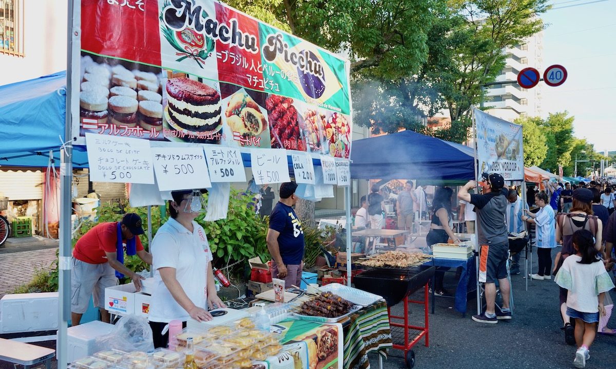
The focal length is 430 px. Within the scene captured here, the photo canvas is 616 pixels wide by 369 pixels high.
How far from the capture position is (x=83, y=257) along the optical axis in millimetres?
4945

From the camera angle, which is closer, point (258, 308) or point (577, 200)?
point (258, 308)

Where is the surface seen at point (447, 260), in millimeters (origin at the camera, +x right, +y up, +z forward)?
(2274, -1239, 6910)

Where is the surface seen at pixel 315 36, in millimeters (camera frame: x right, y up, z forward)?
(183, 3639, 10445)

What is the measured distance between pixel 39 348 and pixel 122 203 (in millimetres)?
4898

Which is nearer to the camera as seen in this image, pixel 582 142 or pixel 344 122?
pixel 344 122

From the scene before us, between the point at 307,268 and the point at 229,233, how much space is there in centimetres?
184

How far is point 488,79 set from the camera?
804 inches

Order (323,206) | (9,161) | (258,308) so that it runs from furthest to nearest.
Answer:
1. (323,206)
2. (9,161)
3. (258,308)

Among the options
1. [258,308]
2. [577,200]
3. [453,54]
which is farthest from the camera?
[453,54]

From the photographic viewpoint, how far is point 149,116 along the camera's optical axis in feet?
9.89

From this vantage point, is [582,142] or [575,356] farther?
[582,142]

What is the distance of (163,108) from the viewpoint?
10.2 ft

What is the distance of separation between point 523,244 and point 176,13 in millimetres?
7981

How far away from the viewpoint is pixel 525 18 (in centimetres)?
2033

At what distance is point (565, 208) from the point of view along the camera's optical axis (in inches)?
918

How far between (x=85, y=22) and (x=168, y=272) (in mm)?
1768

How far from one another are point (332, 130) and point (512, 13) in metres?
19.1

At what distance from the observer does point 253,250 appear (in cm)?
714

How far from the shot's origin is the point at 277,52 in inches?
167

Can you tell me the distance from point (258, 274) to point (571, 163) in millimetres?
74465

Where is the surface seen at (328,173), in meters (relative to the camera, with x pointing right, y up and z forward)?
(0.24, 0.12, 4.94)

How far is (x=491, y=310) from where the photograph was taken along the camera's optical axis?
651 centimetres
